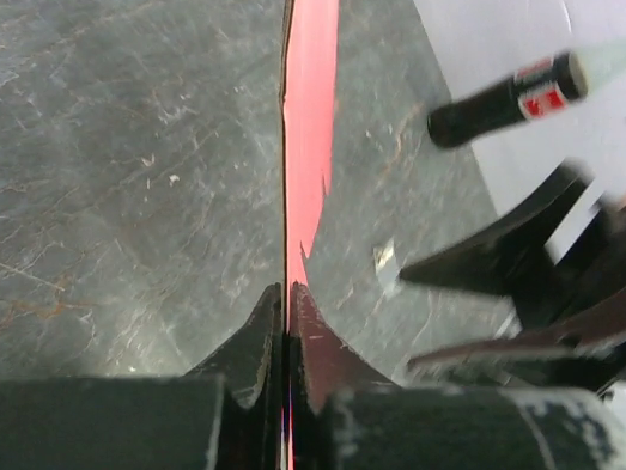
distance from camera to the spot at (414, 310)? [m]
about 0.557 m
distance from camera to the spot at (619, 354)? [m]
about 0.215 m
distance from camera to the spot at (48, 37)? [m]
about 0.331 m
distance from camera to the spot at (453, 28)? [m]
about 0.712 m
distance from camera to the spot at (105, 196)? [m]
about 0.338 m
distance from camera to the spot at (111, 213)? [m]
about 0.338 m
